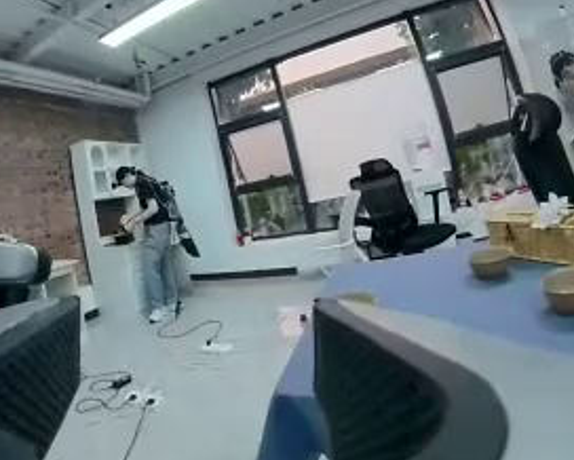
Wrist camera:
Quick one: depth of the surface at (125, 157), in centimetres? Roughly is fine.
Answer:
Around 337 cm
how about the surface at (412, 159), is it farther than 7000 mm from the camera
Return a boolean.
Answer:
False
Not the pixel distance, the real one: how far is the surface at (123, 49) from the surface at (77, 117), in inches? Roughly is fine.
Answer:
Around 39 in
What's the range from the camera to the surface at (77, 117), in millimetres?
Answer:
Around 2977 mm
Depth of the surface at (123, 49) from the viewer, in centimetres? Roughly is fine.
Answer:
Around 283 cm
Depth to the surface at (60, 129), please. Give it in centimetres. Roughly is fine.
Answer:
Around 275 cm
